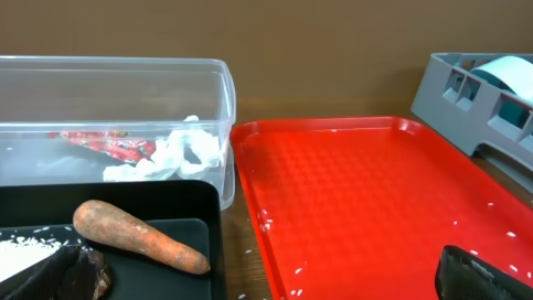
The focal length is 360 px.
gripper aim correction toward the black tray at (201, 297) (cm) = 5 to the left and 16 down
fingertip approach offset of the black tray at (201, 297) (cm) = 13
